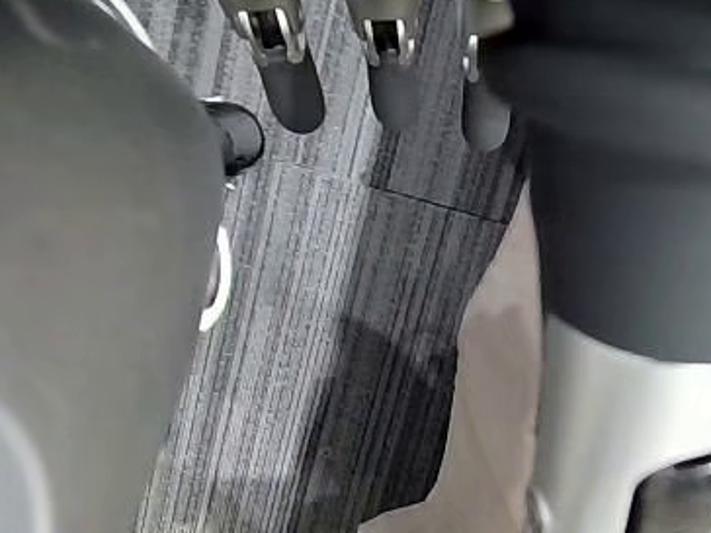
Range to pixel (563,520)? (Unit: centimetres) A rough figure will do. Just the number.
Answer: 7
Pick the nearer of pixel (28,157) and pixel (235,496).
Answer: pixel (28,157)
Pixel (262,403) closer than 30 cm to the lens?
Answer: No
